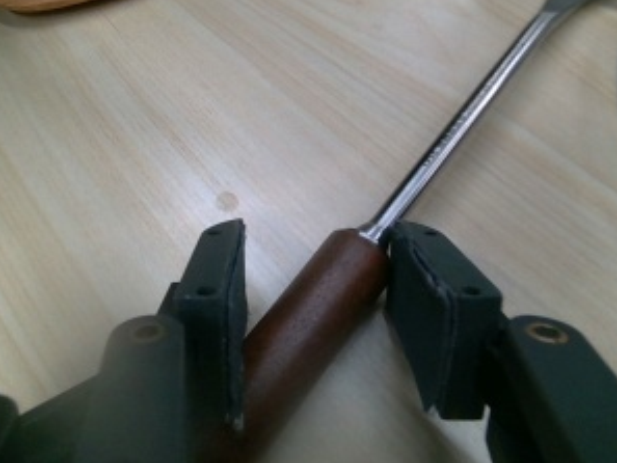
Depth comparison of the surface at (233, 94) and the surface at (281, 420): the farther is the surface at (233, 94).
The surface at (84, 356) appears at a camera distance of 10.7 centimetres.
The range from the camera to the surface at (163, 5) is 16.6 centimetres.
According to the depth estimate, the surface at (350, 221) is 12.2 centimetres from the camera.
